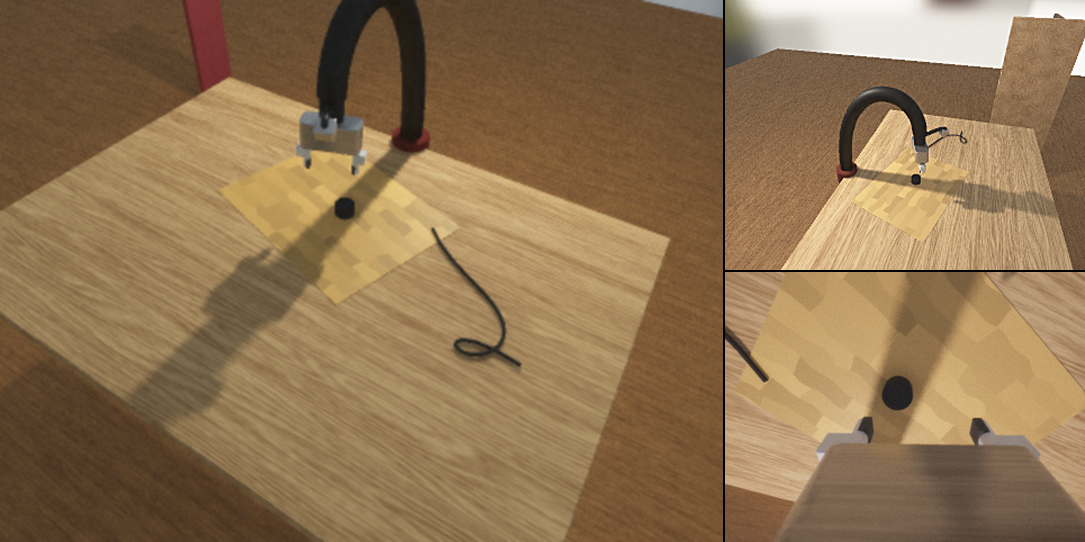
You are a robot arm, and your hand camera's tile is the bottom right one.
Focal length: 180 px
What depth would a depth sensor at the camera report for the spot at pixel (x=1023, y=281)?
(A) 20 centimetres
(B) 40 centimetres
A
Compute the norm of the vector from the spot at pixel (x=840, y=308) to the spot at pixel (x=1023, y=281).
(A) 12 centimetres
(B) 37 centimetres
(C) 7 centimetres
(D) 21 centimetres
D
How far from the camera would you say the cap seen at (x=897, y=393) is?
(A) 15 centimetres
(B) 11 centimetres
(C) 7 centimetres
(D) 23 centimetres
D
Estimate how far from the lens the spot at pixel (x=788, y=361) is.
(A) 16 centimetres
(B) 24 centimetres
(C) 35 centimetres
B
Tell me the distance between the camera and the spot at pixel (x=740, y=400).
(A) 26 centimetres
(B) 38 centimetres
A
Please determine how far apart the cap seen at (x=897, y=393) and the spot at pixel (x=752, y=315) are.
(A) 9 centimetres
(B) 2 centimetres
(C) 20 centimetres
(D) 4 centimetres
C
